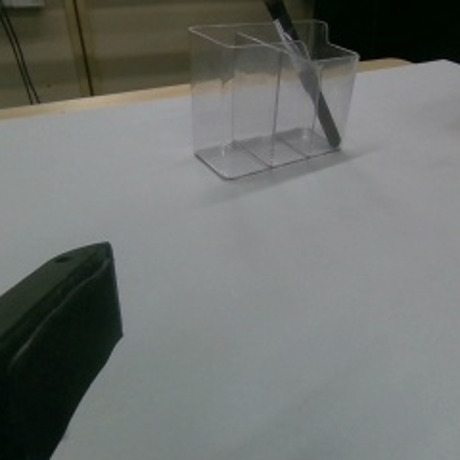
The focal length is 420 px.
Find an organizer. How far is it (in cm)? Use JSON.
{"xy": [271, 81], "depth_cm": 29.6}
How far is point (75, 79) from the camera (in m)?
1.388
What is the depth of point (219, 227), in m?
0.278
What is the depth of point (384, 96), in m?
0.518
